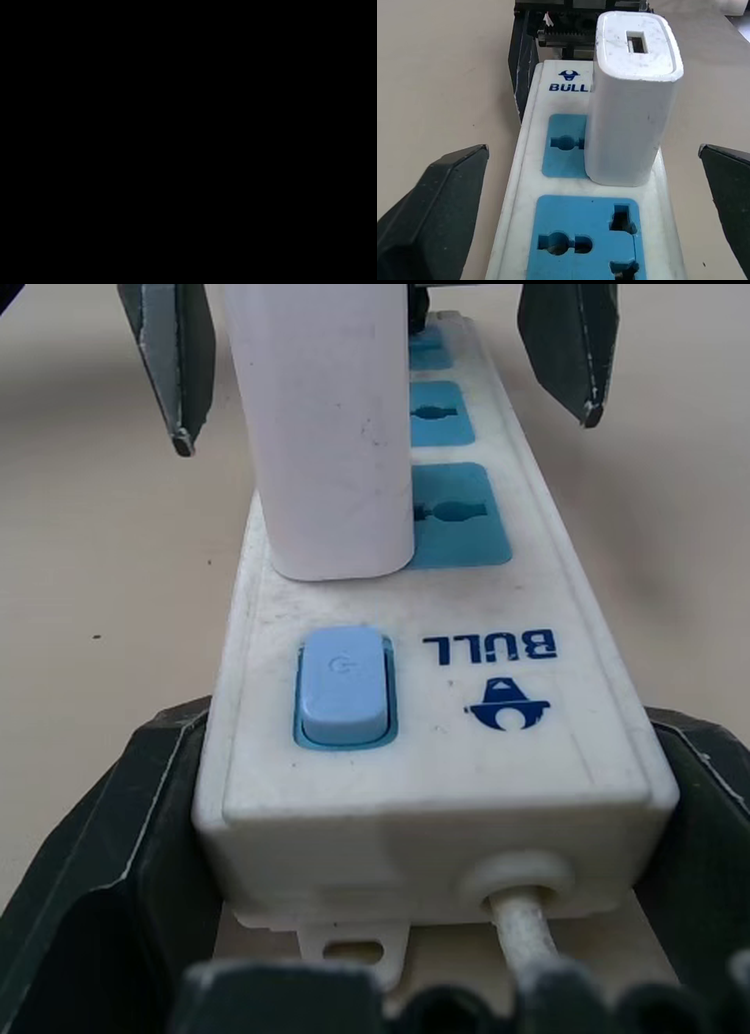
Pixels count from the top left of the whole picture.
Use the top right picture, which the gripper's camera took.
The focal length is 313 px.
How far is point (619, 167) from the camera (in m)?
0.104
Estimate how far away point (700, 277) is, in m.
0.112
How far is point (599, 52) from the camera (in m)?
0.089
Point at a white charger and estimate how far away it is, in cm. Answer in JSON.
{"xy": [631, 100], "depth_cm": 8.5}
